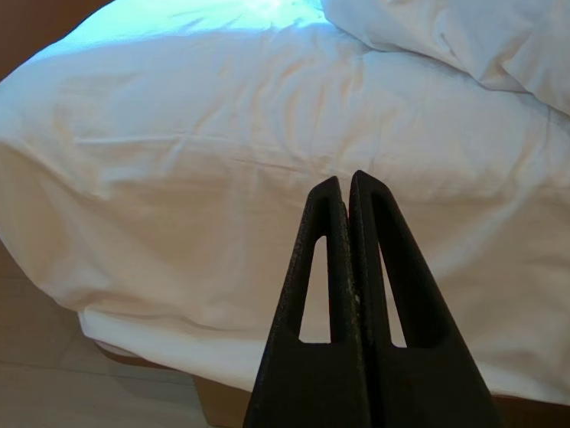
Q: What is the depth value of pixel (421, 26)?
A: 45.3 cm.
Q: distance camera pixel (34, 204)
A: 50.4 cm.
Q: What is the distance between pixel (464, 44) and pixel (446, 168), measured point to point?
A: 11.9 cm.
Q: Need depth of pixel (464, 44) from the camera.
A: 42.5 cm.
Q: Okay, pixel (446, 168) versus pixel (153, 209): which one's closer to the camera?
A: Pixel (446, 168).
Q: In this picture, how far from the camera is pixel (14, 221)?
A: 52.5 cm.
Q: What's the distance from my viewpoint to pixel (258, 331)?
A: 52.4 cm.
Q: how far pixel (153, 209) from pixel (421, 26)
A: 29.7 cm.
